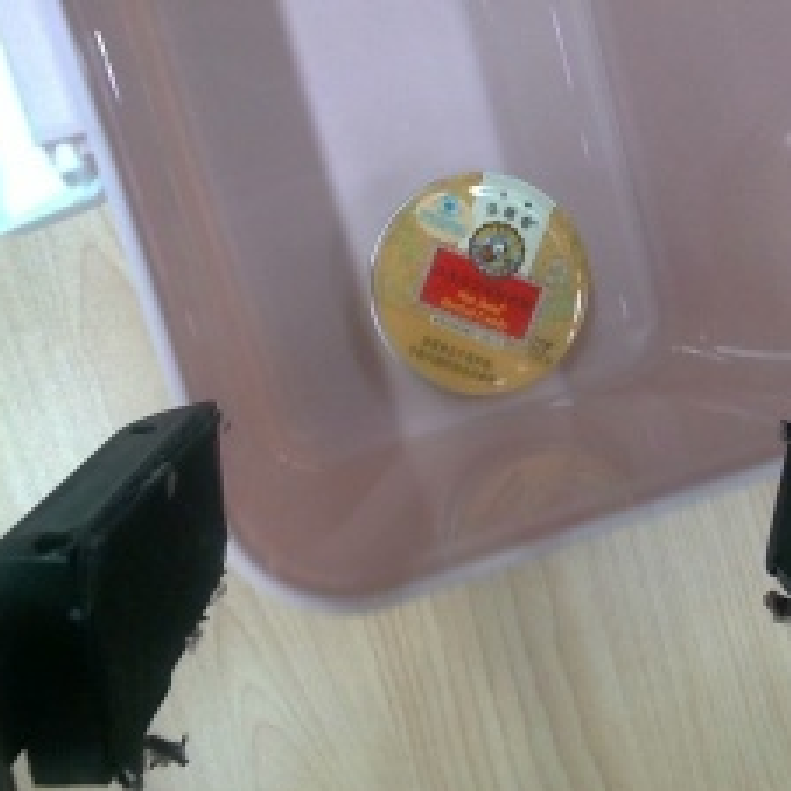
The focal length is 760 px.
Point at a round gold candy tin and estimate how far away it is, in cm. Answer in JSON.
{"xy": [481, 281], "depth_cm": 24.1}
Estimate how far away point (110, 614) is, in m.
0.070
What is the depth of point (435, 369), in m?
0.248
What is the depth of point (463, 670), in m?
0.281
